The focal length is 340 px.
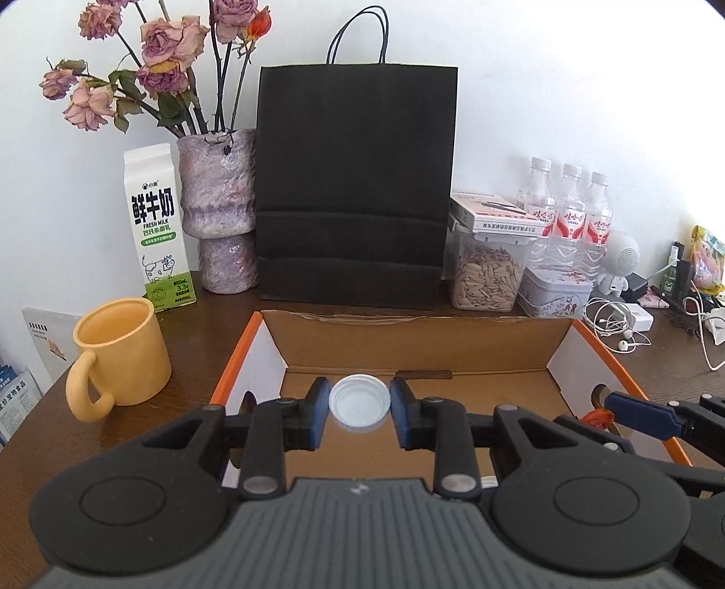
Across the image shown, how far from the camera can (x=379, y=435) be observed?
10.50 inches

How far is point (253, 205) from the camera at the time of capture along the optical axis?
440 mm

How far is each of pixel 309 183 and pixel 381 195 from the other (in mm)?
93

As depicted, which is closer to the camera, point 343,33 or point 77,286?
point 343,33

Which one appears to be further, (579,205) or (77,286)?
(77,286)

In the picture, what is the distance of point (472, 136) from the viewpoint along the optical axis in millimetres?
457

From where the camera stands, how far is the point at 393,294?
46.1cm

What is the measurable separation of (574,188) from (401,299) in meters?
0.343

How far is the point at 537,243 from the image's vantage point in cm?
47.9

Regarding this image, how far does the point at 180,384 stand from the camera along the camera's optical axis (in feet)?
1.005

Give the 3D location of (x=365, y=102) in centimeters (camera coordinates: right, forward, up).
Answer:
(0.6, 35.9, 24.2)

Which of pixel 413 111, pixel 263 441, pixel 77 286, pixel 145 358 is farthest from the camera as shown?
pixel 77 286

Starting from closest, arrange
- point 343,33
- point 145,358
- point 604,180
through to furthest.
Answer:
point 145,358 < point 343,33 < point 604,180

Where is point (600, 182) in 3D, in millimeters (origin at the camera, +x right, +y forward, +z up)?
(401, 434, 200)

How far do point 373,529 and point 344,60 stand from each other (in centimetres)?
53.3

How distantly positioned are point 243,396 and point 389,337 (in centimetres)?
14.5

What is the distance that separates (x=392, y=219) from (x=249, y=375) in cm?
26.6

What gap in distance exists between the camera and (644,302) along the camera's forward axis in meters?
0.490

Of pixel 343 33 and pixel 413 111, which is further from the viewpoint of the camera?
pixel 343 33

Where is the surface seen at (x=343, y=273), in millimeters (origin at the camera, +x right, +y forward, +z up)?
(-23, 454, 39)

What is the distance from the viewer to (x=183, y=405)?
0.282m

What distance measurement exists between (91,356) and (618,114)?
32.01 inches

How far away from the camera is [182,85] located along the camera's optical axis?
295 mm
